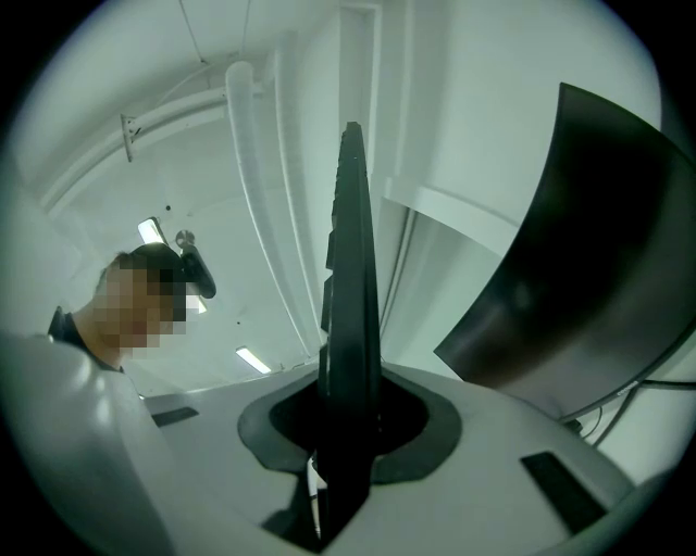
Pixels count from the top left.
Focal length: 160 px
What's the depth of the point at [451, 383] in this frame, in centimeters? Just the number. 6
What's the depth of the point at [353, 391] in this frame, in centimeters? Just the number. 7
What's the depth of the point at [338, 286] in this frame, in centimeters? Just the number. 9
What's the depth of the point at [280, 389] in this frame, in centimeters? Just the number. 6
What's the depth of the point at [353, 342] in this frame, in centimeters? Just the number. 8
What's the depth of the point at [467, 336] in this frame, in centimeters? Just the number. 33
